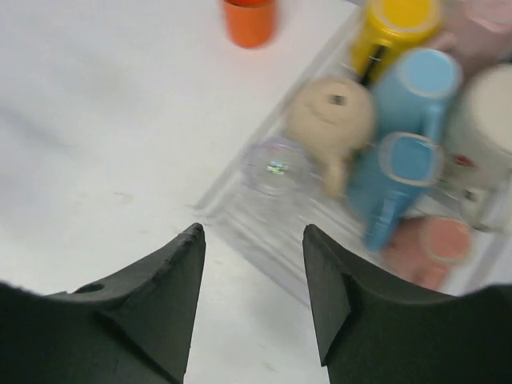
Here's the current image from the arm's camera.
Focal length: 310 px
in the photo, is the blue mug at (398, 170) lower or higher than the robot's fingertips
higher
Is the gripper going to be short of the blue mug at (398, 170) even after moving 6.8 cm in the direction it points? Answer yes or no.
yes
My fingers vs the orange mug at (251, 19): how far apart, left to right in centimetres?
0.7 cm to the left
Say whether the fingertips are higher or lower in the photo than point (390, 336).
higher
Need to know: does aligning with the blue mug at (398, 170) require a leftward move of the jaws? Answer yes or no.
no
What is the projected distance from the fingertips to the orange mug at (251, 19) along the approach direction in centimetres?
roughly 38.6 cm
